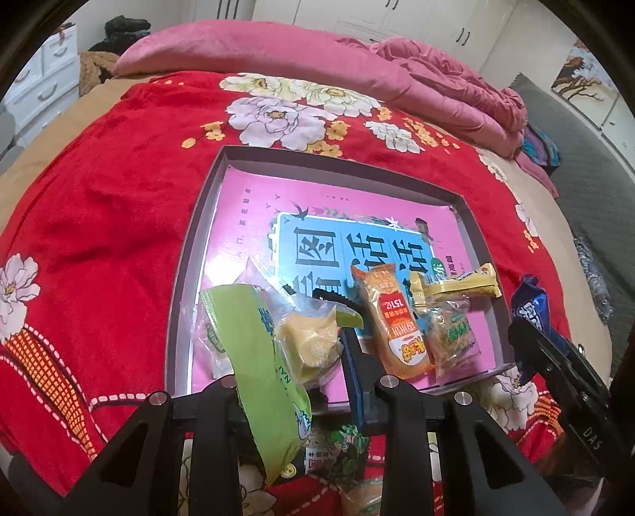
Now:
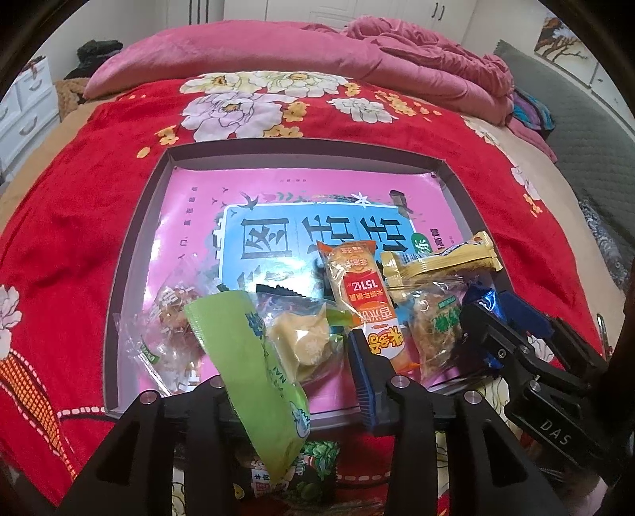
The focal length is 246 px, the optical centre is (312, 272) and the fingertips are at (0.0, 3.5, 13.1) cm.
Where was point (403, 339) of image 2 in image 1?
[425, 346]
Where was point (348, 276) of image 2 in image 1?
[381, 297]
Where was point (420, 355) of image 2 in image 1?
[436, 359]
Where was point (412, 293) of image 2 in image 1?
[431, 309]
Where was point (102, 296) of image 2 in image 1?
[151, 281]
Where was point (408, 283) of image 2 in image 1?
[430, 300]
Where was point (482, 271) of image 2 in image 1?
[485, 295]
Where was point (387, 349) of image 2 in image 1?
[415, 355]
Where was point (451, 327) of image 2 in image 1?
[460, 337]
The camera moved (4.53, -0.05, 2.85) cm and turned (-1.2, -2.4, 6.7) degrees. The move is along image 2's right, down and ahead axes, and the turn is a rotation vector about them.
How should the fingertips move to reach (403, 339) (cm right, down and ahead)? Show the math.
Same point in image 1: (425, 346)
Lens distortion: too large to triangulate
Depth by eye ≈ 14.9 cm
Right of the camera ≈ 6.0 cm
Down from the camera ≈ 4.4 cm
From the fingertips = (right, down, depth) - fingertips = (6.0, 4.4, 14.9) - (0.0, 3.5, 13.1) = (6.0, 0.9, 1.8) cm
Between the fingers? no
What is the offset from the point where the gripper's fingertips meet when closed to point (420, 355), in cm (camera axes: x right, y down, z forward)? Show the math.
Same point in image 1: (436, 359)
Lens distortion: too large to triangulate
Depth by eye ≈ 13.9 cm
Right of the camera ≈ 6.9 cm
Down from the camera ≈ 5.3 cm
From the fingertips = (right, down, depth) - fingertips = (6.9, 5.3, 13.9) - (0.0, 3.5, 13.1) = (6.9, 1.8, 0.8) cm
Between the fingers? no
